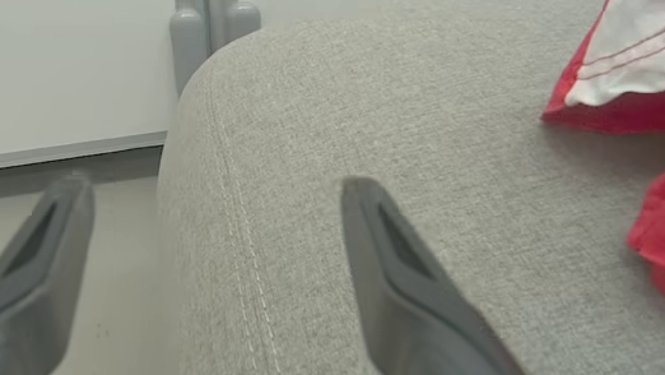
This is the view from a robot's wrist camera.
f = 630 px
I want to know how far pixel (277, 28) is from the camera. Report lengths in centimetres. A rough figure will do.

39 centimetres

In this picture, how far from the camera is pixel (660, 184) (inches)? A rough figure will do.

8 inches

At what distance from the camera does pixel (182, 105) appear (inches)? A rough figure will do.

15 inches

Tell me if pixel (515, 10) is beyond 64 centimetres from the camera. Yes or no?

no

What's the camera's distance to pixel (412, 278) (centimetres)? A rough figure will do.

9 centimetres

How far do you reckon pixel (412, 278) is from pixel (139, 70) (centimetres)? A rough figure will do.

67 centimetres

